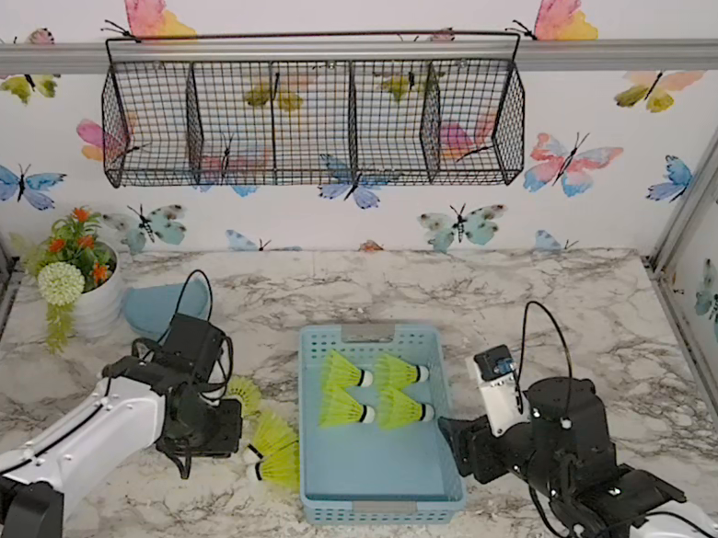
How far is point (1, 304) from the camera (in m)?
1.222
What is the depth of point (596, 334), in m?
1.137
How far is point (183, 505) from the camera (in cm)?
94.5
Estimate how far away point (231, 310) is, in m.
1.167
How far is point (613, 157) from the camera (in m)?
1.112
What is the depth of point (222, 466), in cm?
97.9
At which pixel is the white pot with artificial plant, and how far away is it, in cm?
(76, 269), 102.5 cm
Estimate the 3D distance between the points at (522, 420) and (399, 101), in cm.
49.9
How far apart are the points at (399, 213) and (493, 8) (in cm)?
37.0
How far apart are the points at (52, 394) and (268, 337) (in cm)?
34.7
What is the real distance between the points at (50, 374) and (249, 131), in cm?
48.3
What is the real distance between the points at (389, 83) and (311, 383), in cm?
45.1
